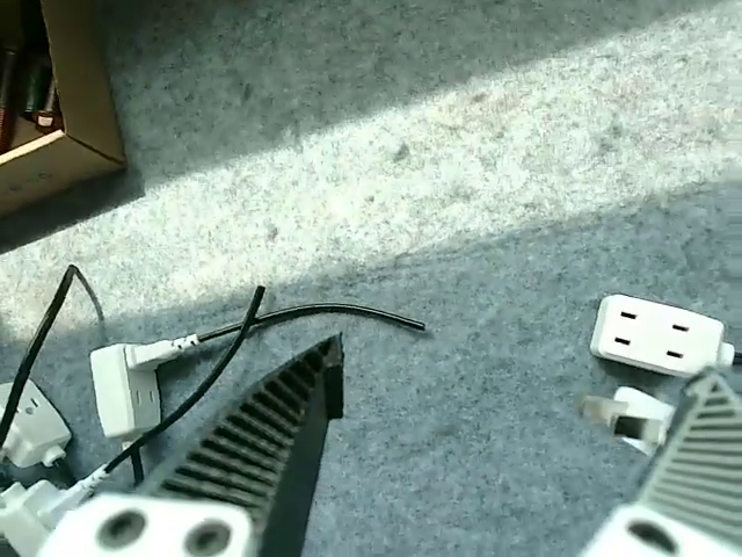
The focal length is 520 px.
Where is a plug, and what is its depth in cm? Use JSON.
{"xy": [642, 333], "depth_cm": 23.1}
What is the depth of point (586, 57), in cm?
27.2
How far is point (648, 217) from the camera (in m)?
0.253
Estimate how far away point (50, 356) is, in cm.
32.2
